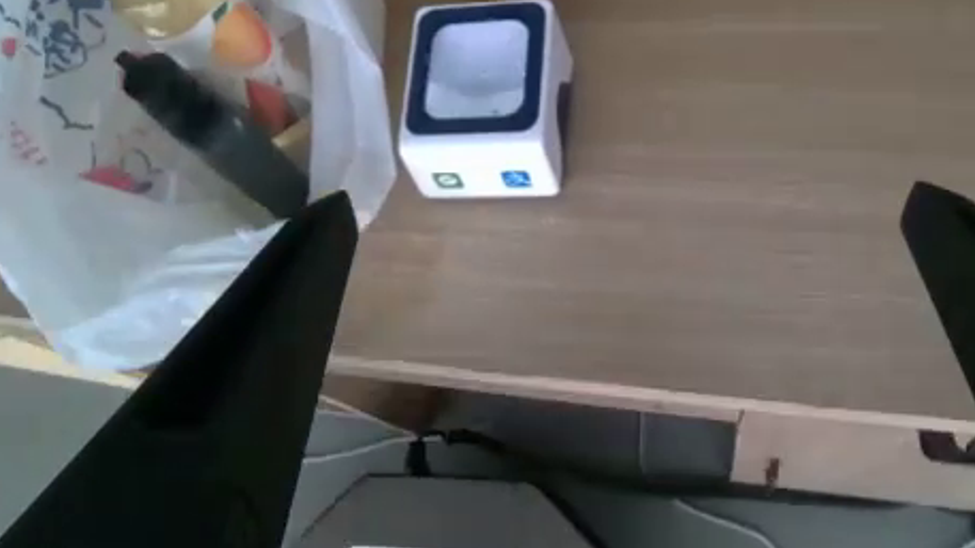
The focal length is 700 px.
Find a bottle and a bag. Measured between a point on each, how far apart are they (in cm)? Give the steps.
Bottle: pixel (178, 101), depth ≈ 38.7 cm
Bag: pixel (120, 231), depth ≈ 42.3 cm
Offset in the image plane ≈ 9.1 cm
Depth offset = 42.3 − 38.7 = 3.6 cm
Distance = √(offset in the image plane² + depth offset²) = √(9.1² + 3.6²) = 9.8 cm
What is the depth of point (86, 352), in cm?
39.1
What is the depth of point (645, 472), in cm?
104.1
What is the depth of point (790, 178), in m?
0.436
